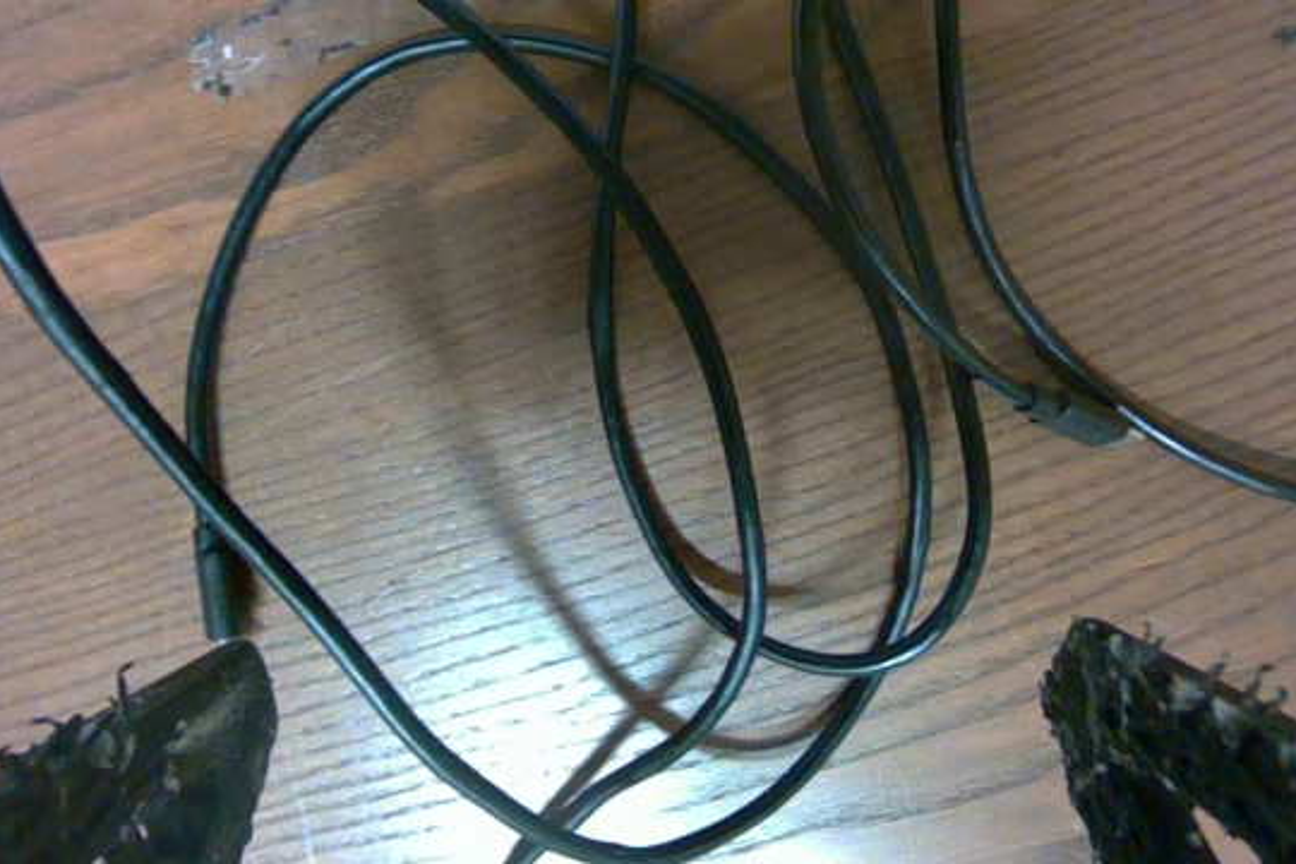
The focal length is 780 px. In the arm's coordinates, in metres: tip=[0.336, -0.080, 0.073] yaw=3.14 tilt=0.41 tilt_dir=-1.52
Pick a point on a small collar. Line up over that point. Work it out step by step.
Small collar: at (1069, 414)
Going straight down, the gripper lands at: (651, 575)
Offset right in the image ≈ 0.088 m
Offset up in the image ≈ 0.037 m
Image right, in the arm's axes = (cos(yaw), sin(yaw)) = (cos(3.14), sin(3.14)) = (-1.000, 0.002)
Image up, in the arm's axes = (-sin(yaw), cos(yaw)) = (-0.002, -1.000)
Move = offset right × image right + offset up × image up = 0.088 × (-1.000, 0.002) + 0.037 × (-0.002, -1.000) = (-0.088, -0.037) m
New position = tip + move = (0.336, -0.080) + (-0.088, -0.037) = (0.248, -0.117) m
Length of the move = √((-0.088)² + (-0.037)²) = 0.095 m
Already lined up (within 0.02 m)? 0.095 ≥ 0.02, so no
